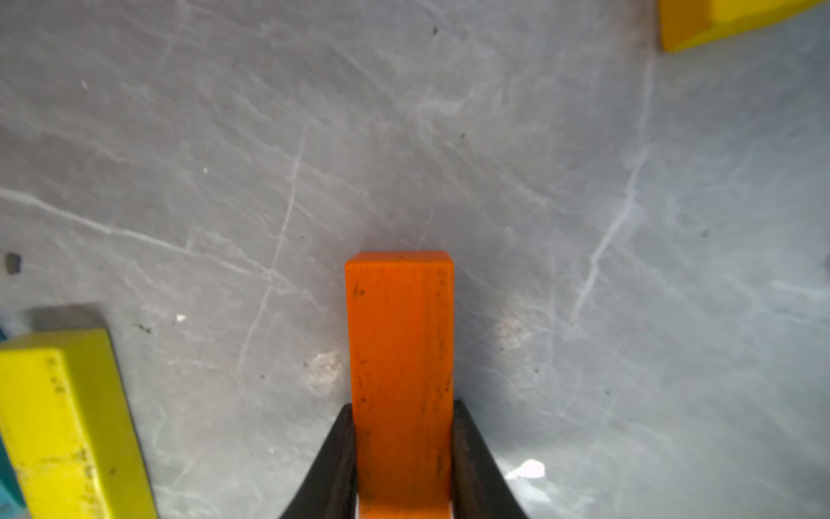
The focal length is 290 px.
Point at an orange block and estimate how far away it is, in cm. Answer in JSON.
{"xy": [399, 285], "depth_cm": 7.5}
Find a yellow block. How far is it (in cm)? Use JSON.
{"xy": [65, 413], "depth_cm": 8.9}
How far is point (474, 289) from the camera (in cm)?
9.0
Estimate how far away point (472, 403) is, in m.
0.097
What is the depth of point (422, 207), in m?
0.087
